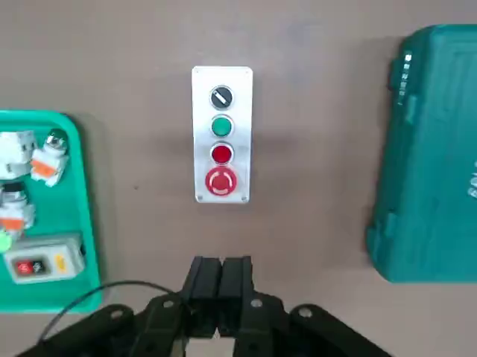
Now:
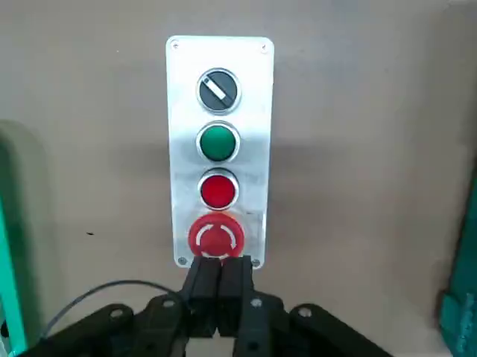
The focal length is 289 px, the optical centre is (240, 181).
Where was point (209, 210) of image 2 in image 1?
[217, 164]
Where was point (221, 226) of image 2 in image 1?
[224, 173]
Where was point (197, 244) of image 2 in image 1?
[210, 184]
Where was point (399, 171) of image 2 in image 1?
[336, 145]
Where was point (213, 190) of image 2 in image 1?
[219, 153]
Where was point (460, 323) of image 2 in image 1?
[374, 242]
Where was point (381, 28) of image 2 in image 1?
[322, 55]
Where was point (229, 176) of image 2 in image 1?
[228, 146]
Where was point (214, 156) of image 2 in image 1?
[219, 133]
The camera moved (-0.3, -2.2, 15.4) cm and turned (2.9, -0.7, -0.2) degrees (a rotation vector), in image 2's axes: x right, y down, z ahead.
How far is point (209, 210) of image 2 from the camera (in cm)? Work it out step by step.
Match in image 1: (217, 164)
Lens distortion: small
With the camera's turn undone = (217, 164) rotated by (-2.9, 0.7, 0.2) degrees = (221, 179)
Shift in y = 179 - 210 = -31 px
Pixels from centre = 179 - 181 = -2 px
Depth = (focal length · move down - pixels from centre · move ahead) / shift = (289 · (-2.2) - (-2) · 15.4) / (-31) = (-635.8 - (-30.8)) / (-31) = -605 / (-31) = 19.5 cm
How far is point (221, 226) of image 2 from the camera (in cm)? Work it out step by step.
Match in image 1: (224, 173)
Lens distortion: small
With the camera's turn undone = (224, 173) rotated by (-2.9, 0.7, 0.2) degrees = (228, 188)
Shift in y = 188 - 226 = -38 px
Pixels from centre = 188 - 181 = 7 px
Depth = (focal length · move down - pixels from centre · move ahead) / shift = (289 · (-2.2) - 7 · 15.4) / (-38) = (-635.8 - 107.8) / (-38) = -743.6 / (-38) = 19.6 cm
